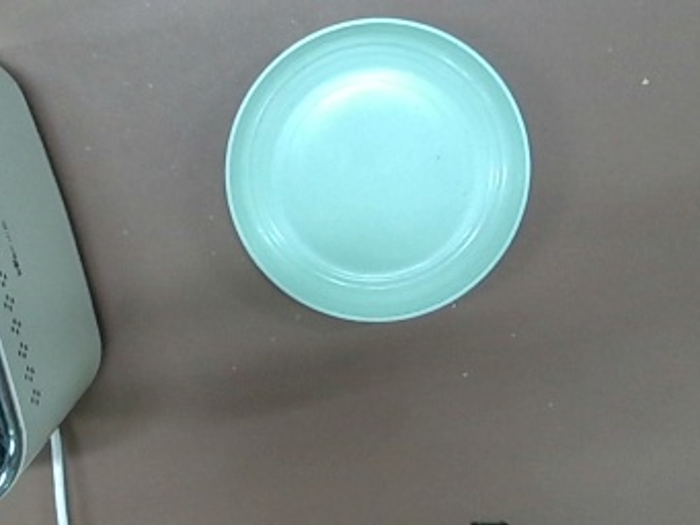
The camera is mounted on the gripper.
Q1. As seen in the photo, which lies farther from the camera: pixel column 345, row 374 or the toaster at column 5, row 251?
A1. Pixel column 345, row 374.

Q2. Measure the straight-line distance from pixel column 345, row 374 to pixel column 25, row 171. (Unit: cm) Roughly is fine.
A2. About 26 centimetres.

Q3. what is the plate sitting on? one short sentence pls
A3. The plate is sitting on a flat brown surface.

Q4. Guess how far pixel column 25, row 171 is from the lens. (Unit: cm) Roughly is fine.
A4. About 47 centimetres.

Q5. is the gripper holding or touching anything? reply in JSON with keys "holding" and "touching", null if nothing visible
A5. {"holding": null, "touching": null}

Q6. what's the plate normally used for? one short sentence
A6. It is used for serving or holding food.

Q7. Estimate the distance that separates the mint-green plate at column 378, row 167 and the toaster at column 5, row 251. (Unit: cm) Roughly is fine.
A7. About 25 centimetres.

